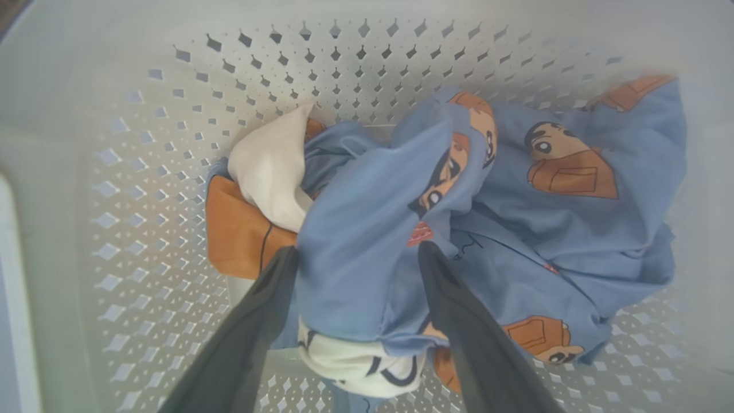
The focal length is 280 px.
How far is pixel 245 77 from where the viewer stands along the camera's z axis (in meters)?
0.131

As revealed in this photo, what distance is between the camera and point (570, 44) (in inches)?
4.77

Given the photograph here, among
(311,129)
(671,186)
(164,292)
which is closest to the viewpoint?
(671,186)

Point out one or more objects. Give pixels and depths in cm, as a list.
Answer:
- clothes [545,229]: 14.0 cm

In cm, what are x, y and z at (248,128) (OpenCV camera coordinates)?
(-6.7, -5.3, 15.9)

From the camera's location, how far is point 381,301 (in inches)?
3.83

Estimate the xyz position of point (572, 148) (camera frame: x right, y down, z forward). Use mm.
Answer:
(96, -34, 131)

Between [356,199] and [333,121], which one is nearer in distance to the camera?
[356,199]

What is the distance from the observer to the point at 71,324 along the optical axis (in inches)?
3.74

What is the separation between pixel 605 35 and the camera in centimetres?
11.4

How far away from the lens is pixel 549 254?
0.136 meters

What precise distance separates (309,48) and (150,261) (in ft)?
0.399

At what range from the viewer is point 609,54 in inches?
4.78

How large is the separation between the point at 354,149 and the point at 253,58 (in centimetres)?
7.0

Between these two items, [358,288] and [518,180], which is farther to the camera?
[518,180]

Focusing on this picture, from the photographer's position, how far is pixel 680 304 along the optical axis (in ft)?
0.444

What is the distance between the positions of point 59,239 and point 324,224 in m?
0.092

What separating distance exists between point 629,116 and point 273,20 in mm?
162
